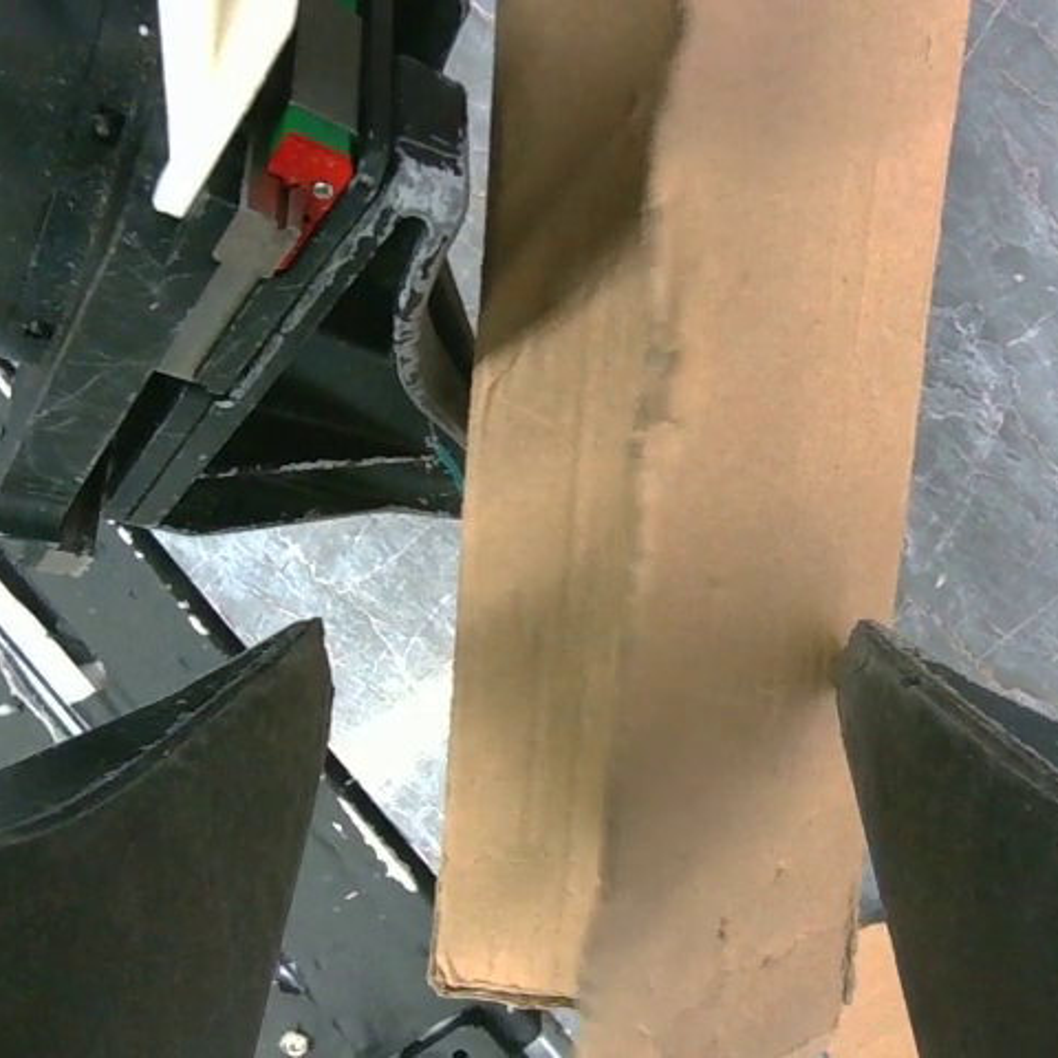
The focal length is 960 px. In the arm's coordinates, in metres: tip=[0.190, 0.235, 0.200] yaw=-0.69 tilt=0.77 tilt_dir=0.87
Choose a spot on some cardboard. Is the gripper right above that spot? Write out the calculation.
Cardboard: pixel (724, 131)
Where the gripper would land: (582, 629)
Offset right in the image: about 0.022 m
Offset up in the image: about 0.078 m
Image right, in the arm's axes = (cos(yaw), sin(yaw)) = (cos(-0.69), sin(-0.69)) = (0.771, -0.637)
Image up, in the arm's axes = (-sin(yaw), cos(yaw)) = (0.637, 0.771)
Move = offset right * image right + offset up * image up = 0.022 * (0.771, -0.637) + 0.078 * (0.637, 0.771) = (0.067, 0.046) m
Target = tip + move = (0.190, 0.235) + (0.067, 0.046) = (0.257, 0.281) m
Distance to move = sqrt(0.067^2 + 0.046^2) = 0.081 m
Lined up (within 0.02 m)? 0.081 >= 0.02, so no
